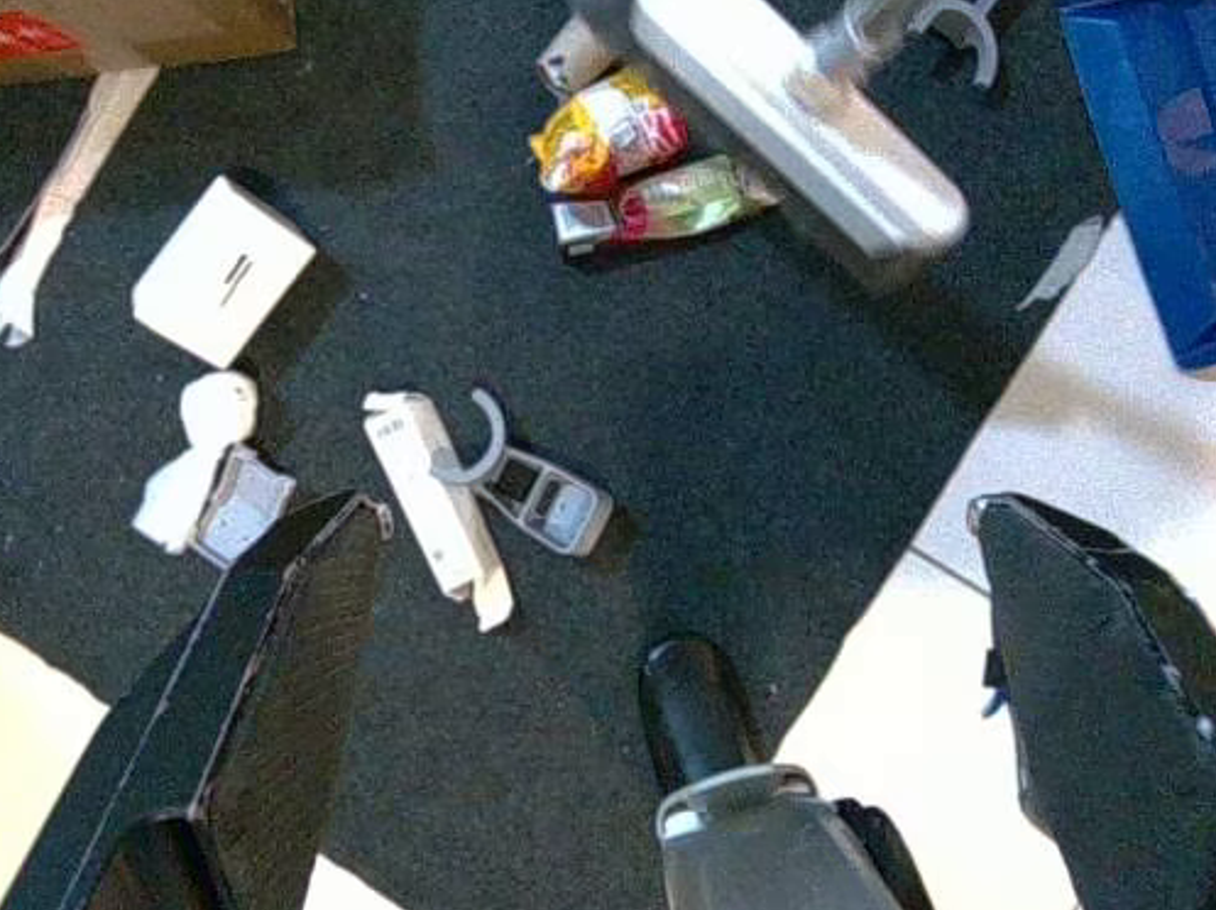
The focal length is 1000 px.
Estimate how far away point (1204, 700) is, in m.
0.07
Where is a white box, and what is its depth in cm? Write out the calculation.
Location: (223, 267)
Edges: (169, 343), (272, 209)
Size in pixels = √((272 − 169)² + (343 − 209)²) = 169 px
True size ≈ 10.7 cm
Distance = focal length × true size / size in pixels = 1000 × 10.7 / 169 = 63.3 cm
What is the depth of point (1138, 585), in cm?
8.3
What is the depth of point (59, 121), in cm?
69.5
